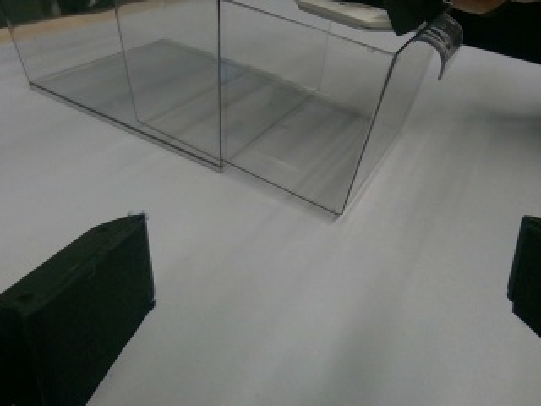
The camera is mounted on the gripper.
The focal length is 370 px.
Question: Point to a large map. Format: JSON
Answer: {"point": null}

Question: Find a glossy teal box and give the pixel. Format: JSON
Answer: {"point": null}

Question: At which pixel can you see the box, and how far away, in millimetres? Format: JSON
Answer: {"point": [229, 93], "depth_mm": 211}

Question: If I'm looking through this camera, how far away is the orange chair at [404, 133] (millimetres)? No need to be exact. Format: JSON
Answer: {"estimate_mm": null}

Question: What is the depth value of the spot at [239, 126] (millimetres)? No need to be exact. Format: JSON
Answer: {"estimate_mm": 223}

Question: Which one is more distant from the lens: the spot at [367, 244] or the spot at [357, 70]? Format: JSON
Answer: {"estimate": "spot at [367, 244]"}

